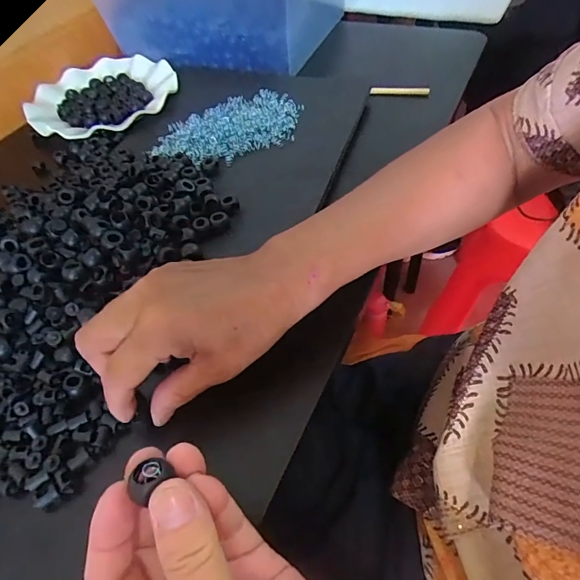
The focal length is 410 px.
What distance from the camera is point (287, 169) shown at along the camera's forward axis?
1.350 ft

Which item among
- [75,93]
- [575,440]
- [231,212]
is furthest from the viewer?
[75,93]

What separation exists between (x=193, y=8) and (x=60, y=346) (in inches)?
19.75

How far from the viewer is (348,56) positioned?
2.019 ft

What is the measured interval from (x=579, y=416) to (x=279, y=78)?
466 mm

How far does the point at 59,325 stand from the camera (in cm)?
29.5

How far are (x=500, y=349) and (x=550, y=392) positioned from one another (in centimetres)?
3.9

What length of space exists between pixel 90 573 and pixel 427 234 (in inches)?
10.59

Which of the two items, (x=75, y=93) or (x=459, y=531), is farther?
(x=75, y=93)

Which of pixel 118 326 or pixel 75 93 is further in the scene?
pixel 75 93

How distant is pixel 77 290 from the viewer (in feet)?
1.033

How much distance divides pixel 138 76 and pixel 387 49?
0.381 m

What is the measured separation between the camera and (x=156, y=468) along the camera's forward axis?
0.162 metres

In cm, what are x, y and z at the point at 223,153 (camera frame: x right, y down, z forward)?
(-6.8, -14.1, 42.1)

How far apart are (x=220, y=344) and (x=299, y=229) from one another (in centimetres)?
9.4

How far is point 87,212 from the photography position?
352 millimetres

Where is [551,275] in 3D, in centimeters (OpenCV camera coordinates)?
(15.0, -0.8, 23.5)

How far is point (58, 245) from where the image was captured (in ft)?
1.078

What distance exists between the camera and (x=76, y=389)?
0.271 meters

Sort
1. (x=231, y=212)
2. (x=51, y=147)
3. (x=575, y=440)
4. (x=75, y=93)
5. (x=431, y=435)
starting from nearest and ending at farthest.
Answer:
(x=575, y=440)
(x=431, y=435)
(x=231, y=212)
(x=51, y=147)
(x=75, y=93)

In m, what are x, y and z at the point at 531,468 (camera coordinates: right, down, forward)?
(0.130, 0.096, 0.220)

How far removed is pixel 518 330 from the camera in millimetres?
257

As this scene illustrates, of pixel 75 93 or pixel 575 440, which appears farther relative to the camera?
pixel 75 93
